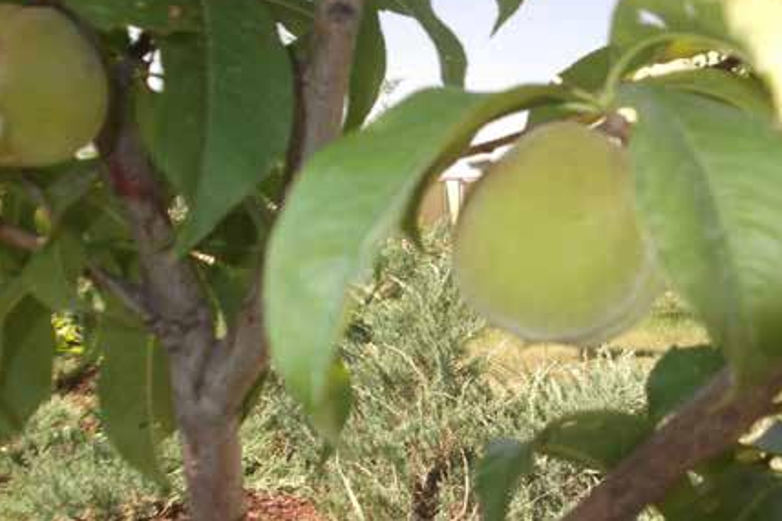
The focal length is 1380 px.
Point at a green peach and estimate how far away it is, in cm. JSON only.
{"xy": [556, 240], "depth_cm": 33.3}
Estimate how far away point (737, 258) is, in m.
0.260
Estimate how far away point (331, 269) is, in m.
0.261
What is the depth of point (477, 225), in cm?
34.2
